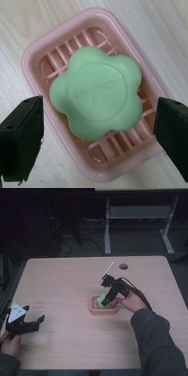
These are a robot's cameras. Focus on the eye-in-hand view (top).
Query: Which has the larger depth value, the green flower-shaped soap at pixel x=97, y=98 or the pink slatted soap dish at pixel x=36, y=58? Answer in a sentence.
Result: From the camera's viewpoint, the farther of the green flower-shaped soap at pixel x=97, y=98 and the pink slatted soap dish at pixel x=36, y=58 is the pink slatted soap dish.
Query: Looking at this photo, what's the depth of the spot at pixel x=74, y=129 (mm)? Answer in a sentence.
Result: From the viewpoint of this photo, the spot at pixel x=74, y=129 is 118 mm away.
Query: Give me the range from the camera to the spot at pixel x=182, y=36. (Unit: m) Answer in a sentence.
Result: In this image, the depth of the spot at pixel x=182, y=36 is roughly 0.167 m.
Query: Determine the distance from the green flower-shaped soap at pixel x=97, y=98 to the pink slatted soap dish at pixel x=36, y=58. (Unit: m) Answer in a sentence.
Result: The distance from the green flower-shaped soap at pixel x=97, y=98 to the pink slatted soap dish at pixel x=36, y=58 is 0.062 m.
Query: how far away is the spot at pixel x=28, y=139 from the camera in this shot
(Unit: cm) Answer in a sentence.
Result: Looking through the camera, the spot at pixel x=28, y=139 is about 7.4 cm away.
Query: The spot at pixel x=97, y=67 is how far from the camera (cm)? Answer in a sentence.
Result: The estimated depth of the spot at pixel x=97, y=67 from the camera is 11.7 cm.
